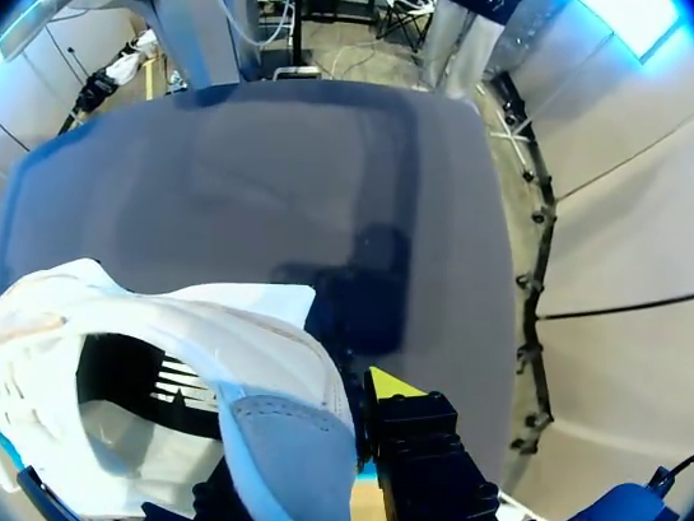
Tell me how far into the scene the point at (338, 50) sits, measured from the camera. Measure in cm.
Around 153.1 centimeters
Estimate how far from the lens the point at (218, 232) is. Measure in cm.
Around 38.7 centimeters
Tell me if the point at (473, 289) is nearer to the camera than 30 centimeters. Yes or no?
No
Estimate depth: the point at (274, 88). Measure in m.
Around 0.462 meters
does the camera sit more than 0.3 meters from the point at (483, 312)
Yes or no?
Yes
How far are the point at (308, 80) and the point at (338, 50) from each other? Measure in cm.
Around 156.7 centimeters
